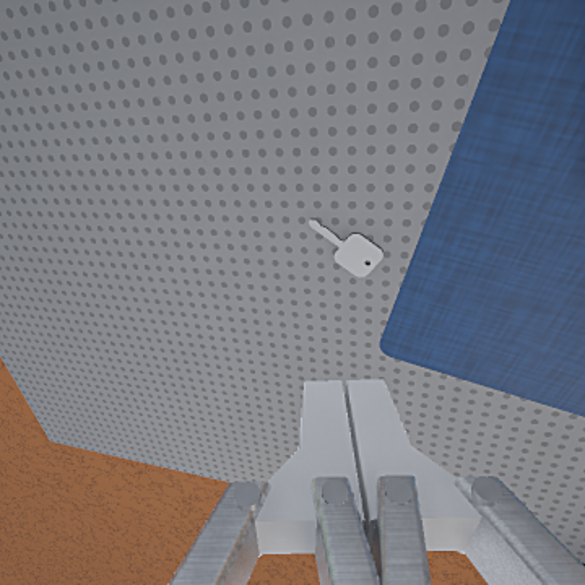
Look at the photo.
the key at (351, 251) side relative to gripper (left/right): right
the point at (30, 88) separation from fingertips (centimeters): 32.8
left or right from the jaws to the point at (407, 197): right
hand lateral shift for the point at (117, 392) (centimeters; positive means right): -19.7
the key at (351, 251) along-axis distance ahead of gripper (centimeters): 18.6
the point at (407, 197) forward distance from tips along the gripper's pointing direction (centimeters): 18.2
